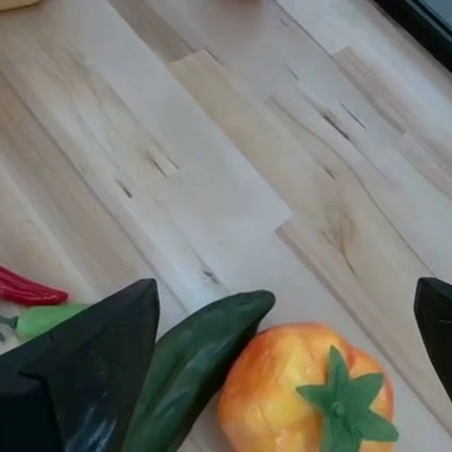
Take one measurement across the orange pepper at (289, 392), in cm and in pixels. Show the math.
Physical size ~ 4.7 cm
Edge pixels: (241, 353), (322, 419)
Apparent size = sqrt((322 - 241)**2 + (419 - 353)**2) = 104 px
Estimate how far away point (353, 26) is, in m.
0.372
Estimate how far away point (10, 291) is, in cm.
21.0
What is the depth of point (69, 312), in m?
0.211
